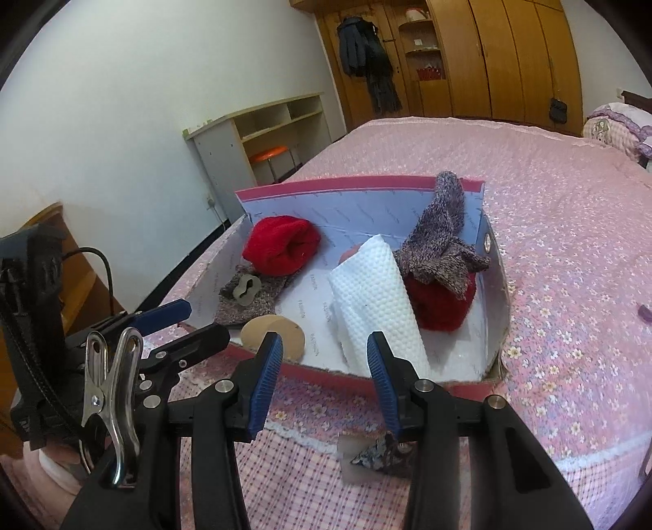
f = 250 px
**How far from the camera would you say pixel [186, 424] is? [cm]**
6.1 centimetres

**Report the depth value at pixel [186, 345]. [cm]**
12.4 centimetres

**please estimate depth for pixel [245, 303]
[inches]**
9.3 inches

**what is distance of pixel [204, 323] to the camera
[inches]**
9.8 inches

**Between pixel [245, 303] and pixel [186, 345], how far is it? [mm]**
113 millimetres

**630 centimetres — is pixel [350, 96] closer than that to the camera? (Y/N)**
Y

